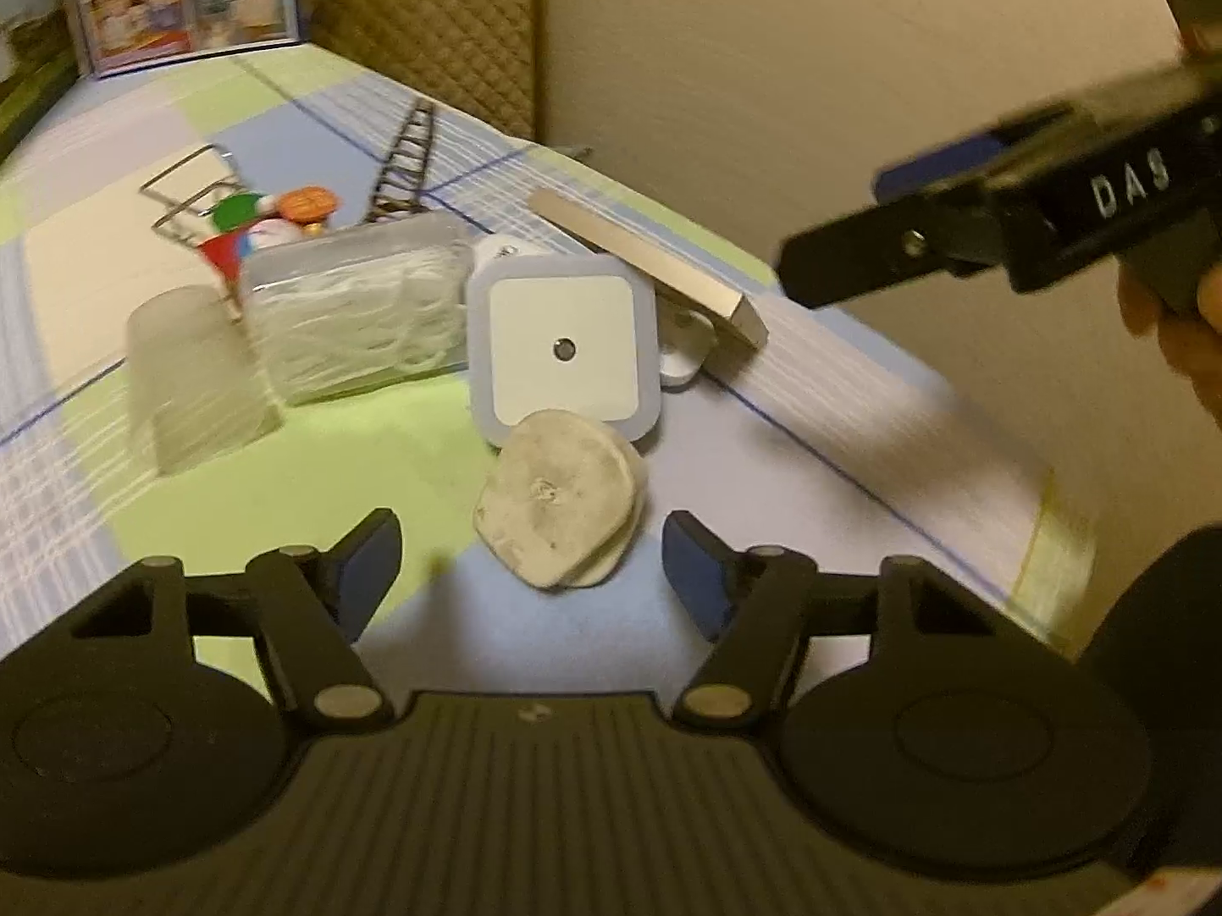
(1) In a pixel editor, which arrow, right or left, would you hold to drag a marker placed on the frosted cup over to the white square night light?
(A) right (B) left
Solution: A
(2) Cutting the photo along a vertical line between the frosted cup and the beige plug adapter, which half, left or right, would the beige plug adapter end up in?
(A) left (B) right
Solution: B
